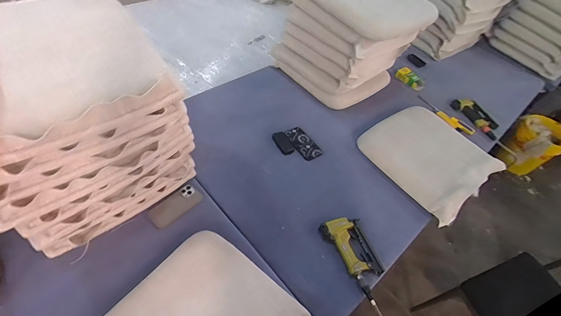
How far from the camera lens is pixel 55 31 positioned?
61.7 cm

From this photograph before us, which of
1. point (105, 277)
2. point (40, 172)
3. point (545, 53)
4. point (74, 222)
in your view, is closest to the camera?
point (40, 172)

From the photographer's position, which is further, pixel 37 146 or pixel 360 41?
pixel 360 41

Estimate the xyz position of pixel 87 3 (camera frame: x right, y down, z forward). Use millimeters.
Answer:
(-450, -359, 691)

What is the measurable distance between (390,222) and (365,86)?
712 millimetres

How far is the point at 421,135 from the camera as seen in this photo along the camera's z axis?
4.157 ft

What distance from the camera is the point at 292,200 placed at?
105.9 cm

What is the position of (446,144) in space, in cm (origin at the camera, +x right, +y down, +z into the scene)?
(71.5, -5.7, 127.8)

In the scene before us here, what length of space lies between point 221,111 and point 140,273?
0.728m

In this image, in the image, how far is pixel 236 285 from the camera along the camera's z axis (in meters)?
0.739

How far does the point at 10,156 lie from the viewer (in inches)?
19.63

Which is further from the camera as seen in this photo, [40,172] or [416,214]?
[416,214]

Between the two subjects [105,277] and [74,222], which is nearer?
[74,222]

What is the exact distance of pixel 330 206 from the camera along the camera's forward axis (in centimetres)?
105.9

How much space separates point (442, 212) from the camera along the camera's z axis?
1057mm

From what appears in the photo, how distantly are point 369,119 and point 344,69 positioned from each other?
29.4 centimetres

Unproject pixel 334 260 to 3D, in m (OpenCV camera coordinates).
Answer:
(0.167, 0.320, 0.923)

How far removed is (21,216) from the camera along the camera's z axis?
0.611m

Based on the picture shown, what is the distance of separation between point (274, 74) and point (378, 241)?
0.918m

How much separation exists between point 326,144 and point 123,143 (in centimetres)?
77.5

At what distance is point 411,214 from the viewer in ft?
3.524

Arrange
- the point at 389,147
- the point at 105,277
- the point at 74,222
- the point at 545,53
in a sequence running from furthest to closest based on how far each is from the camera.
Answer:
the point at 545,53
the point at 389,147
the point at 105,277
the point at 74,222

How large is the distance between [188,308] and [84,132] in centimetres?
45.3
